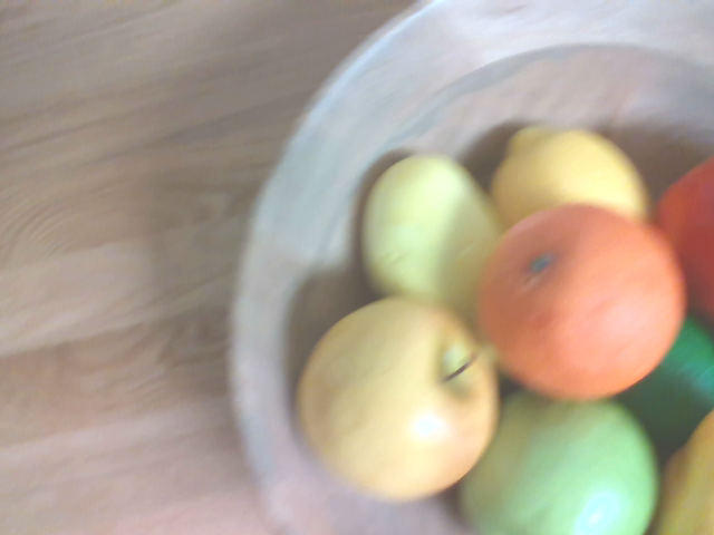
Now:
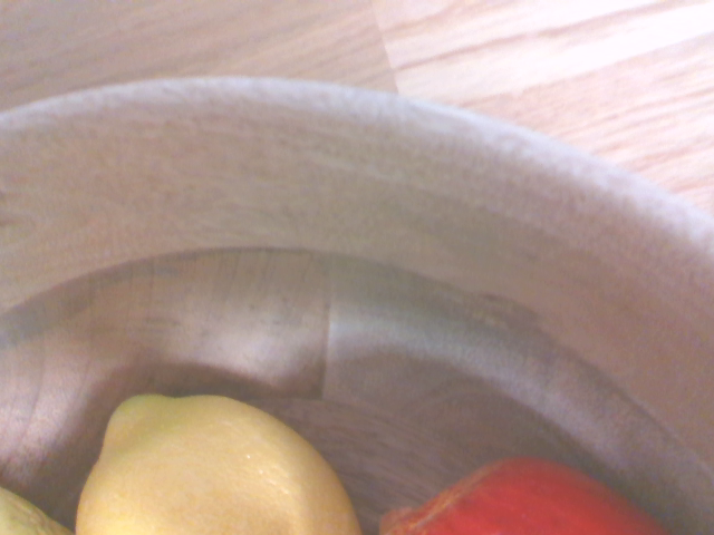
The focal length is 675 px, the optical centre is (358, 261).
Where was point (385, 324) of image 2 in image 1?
[660, 100]
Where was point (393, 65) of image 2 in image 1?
out of view
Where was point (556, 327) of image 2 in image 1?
out of view
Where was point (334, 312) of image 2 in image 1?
[633, 93]
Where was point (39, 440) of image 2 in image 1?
[456, 156]
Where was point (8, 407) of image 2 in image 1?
[448, 131]
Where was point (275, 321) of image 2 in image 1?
[598, 98]
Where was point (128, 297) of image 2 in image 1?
[535, 71]
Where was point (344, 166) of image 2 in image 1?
out of view
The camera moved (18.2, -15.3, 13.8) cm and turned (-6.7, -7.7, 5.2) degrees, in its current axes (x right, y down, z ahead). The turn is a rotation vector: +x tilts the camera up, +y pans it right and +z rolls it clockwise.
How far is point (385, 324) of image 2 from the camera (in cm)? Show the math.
In image 1: (660, 100)
Lens distortion: small
With the camera's turn undone = (660, 100) rotated by (6.7, 7.7, -5.2) degrees = (770, -37)
Disparity in x = 770 - 385 = 385 px
Pixels from centre = 770 - 358 = 412 px
Depth = (focal length * move right - pixels from centre * move ahead) / disparity = (675 * 18.2 - 412 * 13.8) / 385 = (12285 - 5685.6) / 385 = 6599.4 / 385 = 17.1 cm
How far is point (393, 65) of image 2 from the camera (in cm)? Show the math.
In image 1: out of view, so can't triangulate
Depth by eye ~ 23.7 cm
